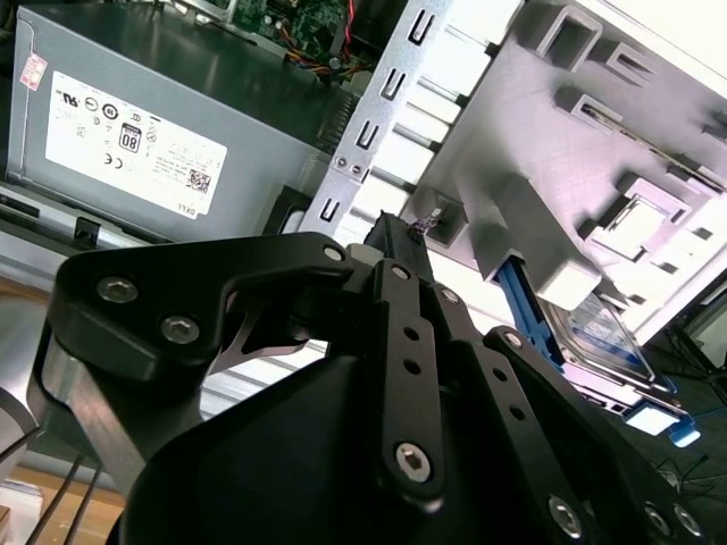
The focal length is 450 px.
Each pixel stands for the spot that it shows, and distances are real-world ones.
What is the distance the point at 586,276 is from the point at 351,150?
0.151 metres

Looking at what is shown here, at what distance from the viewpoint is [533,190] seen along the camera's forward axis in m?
0.334

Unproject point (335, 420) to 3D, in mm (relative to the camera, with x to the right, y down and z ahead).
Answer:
(-4, 25, 73)

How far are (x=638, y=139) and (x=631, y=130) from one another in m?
0.011

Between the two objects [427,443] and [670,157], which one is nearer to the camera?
[427,443]

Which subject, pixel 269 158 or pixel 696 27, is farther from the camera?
pixel 696 27

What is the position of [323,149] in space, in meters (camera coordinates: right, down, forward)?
(-0.018, -0.055, 0.204)

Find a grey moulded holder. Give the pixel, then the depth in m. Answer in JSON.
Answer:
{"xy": [582, 110], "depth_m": 0.312}

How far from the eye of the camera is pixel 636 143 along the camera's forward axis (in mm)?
344

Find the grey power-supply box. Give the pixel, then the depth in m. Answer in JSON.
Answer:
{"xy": [126, 126], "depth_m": 0.199}

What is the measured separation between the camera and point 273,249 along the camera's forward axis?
0.105 m

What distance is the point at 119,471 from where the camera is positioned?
68 millimetres

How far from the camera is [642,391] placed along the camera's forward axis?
0.279m

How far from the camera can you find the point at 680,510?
0.082 m

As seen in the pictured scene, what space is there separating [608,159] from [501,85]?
10.7cm

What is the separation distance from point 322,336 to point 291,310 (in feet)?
0.033

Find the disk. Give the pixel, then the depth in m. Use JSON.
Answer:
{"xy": [596, 334], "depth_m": 0.312}

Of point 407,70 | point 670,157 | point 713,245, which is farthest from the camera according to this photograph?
point 713,245

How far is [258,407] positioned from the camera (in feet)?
0.228

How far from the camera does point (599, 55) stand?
0.994 ft

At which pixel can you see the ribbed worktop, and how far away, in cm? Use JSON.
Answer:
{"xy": [437, 108], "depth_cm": 34.2}
